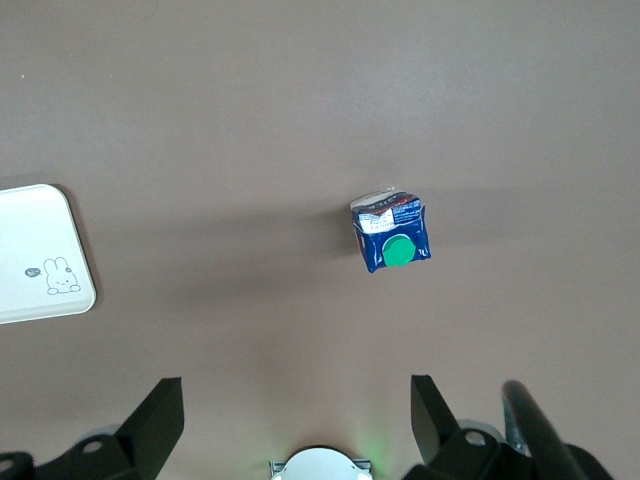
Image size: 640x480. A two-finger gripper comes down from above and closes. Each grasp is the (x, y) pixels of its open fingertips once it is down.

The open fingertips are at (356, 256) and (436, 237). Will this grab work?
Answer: Yes

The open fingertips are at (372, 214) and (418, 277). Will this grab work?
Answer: No

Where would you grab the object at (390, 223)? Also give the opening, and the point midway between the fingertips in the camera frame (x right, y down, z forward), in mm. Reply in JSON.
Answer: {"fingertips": [[353, 242], [434, 223]], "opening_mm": 90, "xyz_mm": [77, -9, 420]}

